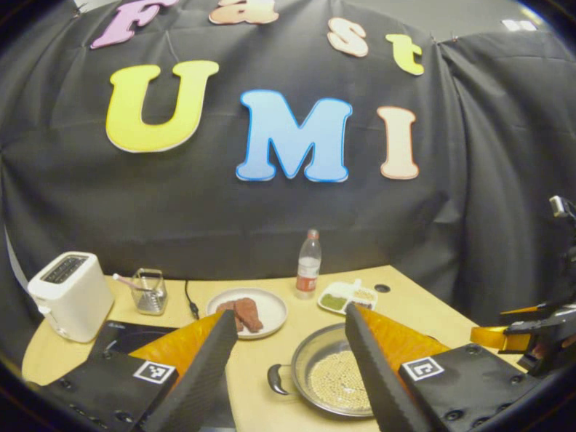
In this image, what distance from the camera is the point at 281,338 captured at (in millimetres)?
474

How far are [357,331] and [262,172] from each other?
591 mm

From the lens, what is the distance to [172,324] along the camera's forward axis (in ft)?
1.547

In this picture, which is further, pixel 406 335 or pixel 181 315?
pixel 181 315

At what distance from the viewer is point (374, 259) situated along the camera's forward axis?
2.745ft

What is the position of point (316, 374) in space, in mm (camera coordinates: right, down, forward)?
(56, 348, 348)

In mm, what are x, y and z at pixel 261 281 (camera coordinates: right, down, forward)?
(-85, 242, 719)

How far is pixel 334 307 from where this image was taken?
1.892 feet

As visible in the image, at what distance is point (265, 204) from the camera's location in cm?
67.5

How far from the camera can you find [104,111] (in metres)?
0.462

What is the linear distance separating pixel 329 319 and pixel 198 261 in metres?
0.436

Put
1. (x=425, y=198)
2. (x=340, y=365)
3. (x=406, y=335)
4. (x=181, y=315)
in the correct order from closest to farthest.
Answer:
1. (x=406, y=335)
2. (x=340, y=365)
3. (x=181, y=315)
4. (x=425, y=198)

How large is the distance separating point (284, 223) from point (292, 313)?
30.3 cm

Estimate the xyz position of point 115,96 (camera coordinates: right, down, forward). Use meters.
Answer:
(-0.522, -0.405, 0.461)

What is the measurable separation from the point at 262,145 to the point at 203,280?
1.692 feet

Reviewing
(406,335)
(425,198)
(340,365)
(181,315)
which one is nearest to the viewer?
(406,335)

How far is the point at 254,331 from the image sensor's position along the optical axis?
18.98 inches

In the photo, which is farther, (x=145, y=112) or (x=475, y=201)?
(x=475, y=201)

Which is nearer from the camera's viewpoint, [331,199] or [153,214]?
[153,214]

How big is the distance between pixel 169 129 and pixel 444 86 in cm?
115.5

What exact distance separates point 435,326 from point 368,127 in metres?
0.721

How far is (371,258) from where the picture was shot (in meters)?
0.831

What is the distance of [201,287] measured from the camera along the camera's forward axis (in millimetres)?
650
